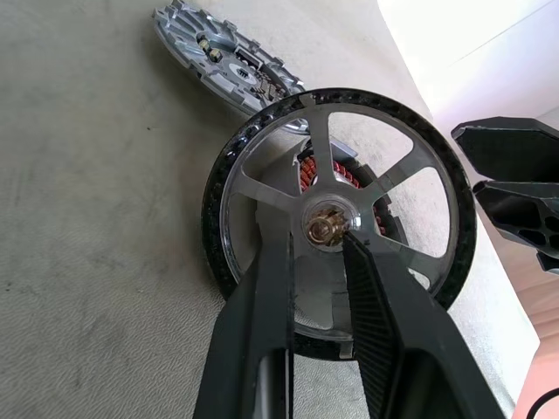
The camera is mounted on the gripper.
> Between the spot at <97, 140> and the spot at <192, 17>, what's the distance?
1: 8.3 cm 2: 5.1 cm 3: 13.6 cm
1: 8.3 cm
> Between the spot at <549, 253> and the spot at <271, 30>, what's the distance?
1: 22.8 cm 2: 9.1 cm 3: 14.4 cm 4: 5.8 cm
1: 22.8 cm
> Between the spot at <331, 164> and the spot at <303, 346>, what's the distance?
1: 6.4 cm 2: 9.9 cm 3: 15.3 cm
1: 6.4 cm
